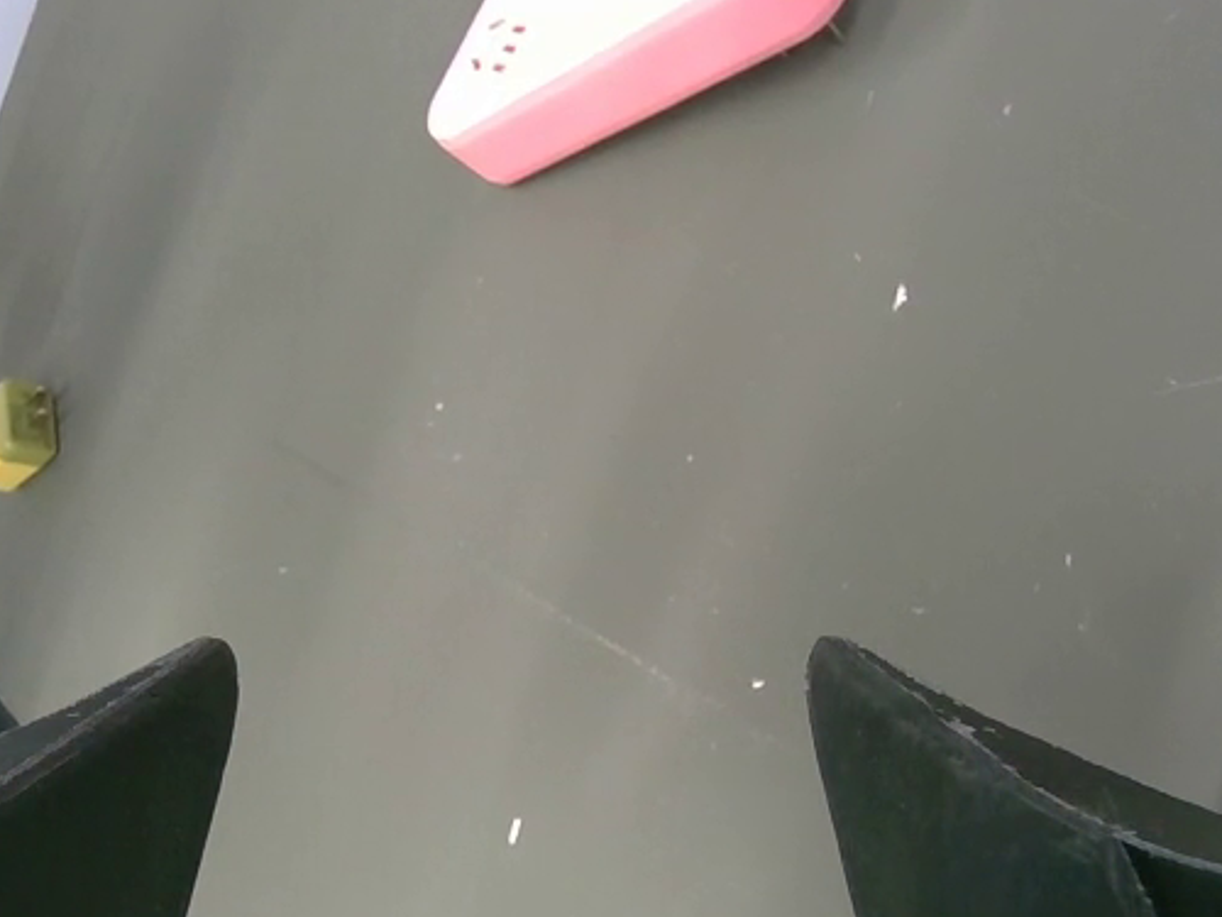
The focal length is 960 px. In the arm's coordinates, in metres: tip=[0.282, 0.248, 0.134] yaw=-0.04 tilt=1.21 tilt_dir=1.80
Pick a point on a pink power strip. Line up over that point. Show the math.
Pink power strip: at (602, 30)
Spot straight below the gripper: (795, 704)
Error right in the image: about -0.024 m
Error up in the image: about 0.181 m
Image right, in the arm's axes = (cos(yaw), sin(yaw)) = (cos(-0.04), sin(-0.04)) = (0.999, -0.040)
Image up, in the arm's axes = (-sin(yaw), cos(yaw)) = (0.040, 0.999)
Move = error right * image right + error up * image up = -0.024 * (0.999, -0.040) + 0.181 * (0.040, 0.999) = (-0.017, 0.182) m
Goal = tip + move = (0.282, 0.248) + (-0.017, 0.182) = (0.265, 0.430) m
Distance to move = sqrt((-0.017)^2 + 0.182^2) = 0.183 m
Already lined up (within 0.02 m)? 0.183 >= 0.02, so no
